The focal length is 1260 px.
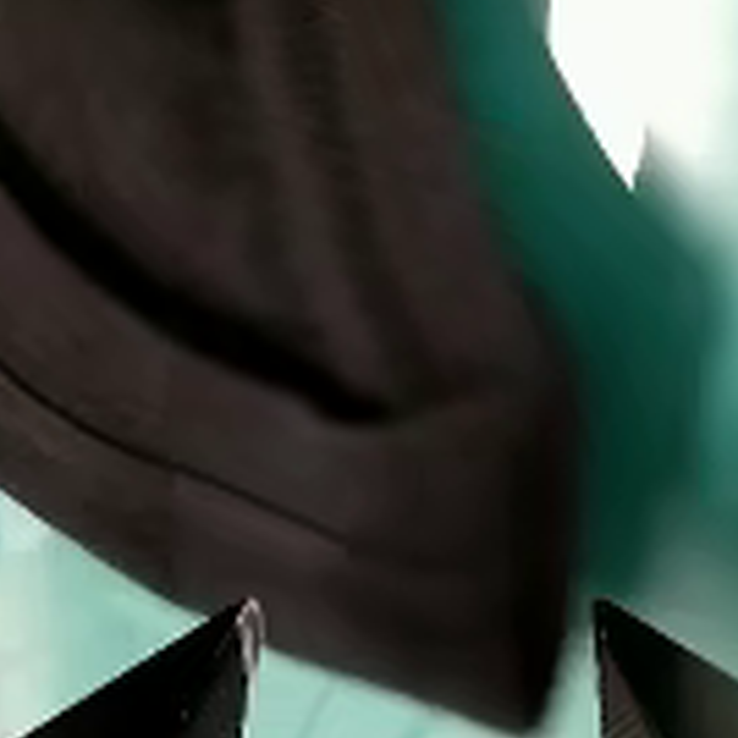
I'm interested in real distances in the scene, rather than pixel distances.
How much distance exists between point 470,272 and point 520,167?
0.014 meters

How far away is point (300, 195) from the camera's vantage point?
146 millimetres

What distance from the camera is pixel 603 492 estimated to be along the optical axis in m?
0.159

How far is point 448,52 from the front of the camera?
14.0 centimetres

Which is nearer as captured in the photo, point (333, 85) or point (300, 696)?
point (333, 85)

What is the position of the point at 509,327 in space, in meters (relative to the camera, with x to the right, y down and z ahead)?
(0.016, -0.005, 0.148)

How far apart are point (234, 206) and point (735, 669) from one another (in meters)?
0.085

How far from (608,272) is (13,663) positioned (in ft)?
0.468

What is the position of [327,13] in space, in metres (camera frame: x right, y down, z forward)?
(-0.004, -0.038, 0.138)

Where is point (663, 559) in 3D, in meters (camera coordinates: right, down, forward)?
(0.037, 0.024, 0.159)

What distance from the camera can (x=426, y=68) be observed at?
0.140 metres

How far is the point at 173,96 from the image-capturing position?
0.490 feet

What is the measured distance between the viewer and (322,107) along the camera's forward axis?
14.2 centimetres

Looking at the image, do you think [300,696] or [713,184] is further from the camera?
[300,696]

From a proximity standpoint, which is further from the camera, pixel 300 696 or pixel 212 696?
pixel 300 696

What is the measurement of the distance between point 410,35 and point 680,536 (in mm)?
69

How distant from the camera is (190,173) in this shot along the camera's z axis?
152 millimetres

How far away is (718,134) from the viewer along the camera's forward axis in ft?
0.458

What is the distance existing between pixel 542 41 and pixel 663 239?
1.03 inches

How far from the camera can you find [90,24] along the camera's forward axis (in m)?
0.152
